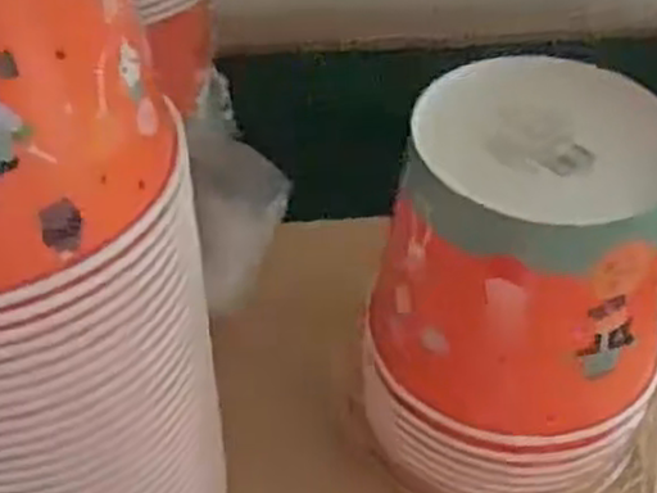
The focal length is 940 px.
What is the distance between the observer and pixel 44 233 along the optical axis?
12.25 inches

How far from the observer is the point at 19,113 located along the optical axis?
28.7 cm

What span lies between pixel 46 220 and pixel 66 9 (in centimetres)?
6.9

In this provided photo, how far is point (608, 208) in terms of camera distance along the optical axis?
0.408 metres

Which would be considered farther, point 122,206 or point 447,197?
point 447,197

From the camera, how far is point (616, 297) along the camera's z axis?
0.420 metres

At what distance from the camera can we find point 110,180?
323 millimetres

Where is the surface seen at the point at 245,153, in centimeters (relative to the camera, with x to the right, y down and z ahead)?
(-6.1, -6.9, 69.3)

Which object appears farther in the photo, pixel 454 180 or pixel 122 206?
pixel 454 180

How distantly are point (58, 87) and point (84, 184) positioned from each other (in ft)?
0.115

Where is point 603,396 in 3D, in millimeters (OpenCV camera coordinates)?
(137, 74, 469)

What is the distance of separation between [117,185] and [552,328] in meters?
0.211

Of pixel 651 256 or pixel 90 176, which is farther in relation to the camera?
pixel 651 256

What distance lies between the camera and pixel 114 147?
1.053 feet

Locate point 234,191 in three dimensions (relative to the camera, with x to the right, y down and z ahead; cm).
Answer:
(-6.5, -3.8, 65.6)

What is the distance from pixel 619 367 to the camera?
0.461 m

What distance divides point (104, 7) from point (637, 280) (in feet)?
0.855

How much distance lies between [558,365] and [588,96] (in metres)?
0.131

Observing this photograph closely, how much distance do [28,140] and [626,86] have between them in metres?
0.297

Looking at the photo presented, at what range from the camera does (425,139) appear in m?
0.430

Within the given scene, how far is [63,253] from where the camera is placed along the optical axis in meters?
0.319
